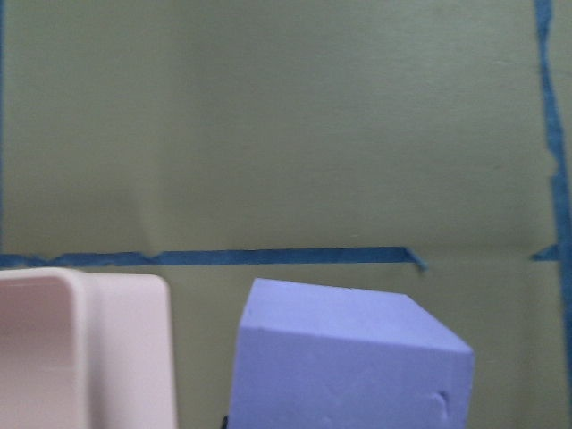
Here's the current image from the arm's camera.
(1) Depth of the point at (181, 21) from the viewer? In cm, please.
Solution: Roughly 32 cm from the viewpoint.
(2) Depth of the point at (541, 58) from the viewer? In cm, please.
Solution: Roughly 26 cm from the viewpoint.
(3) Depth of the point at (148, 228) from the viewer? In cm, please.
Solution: Roughly 31 cm from the viewpoint.
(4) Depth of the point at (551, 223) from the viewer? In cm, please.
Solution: Roughly 26 cm from the viewpoint.
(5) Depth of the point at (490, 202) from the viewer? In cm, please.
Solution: Roughly 26 cm from the viewpoint.
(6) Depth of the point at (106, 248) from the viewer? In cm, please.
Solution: Roughly 32 cm from the viewpoint.
